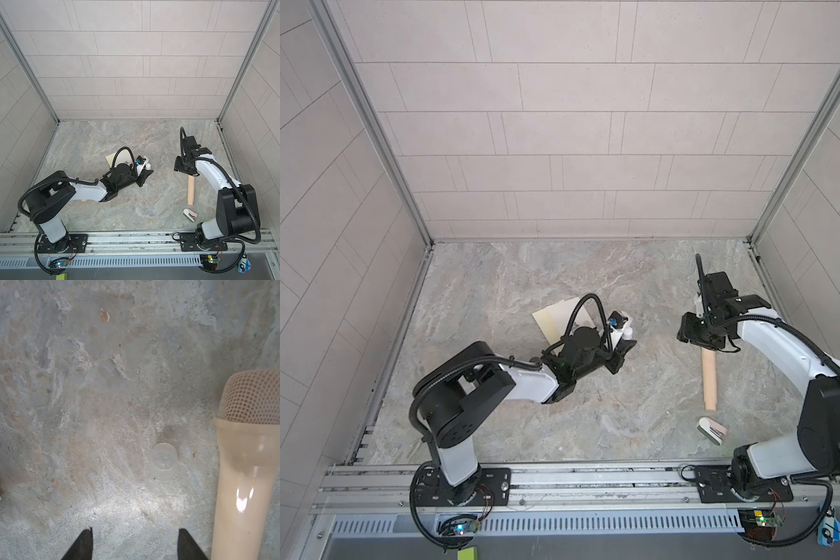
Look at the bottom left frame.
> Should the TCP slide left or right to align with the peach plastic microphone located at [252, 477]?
Should be right.
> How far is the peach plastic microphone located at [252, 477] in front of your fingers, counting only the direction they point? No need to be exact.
3 centimeters along the approach axis.
